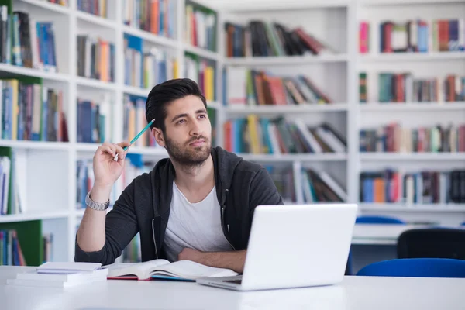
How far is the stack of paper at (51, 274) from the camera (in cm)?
169.2
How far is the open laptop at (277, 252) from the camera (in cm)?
157.7
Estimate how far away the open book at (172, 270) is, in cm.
175.1
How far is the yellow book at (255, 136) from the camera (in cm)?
557.0
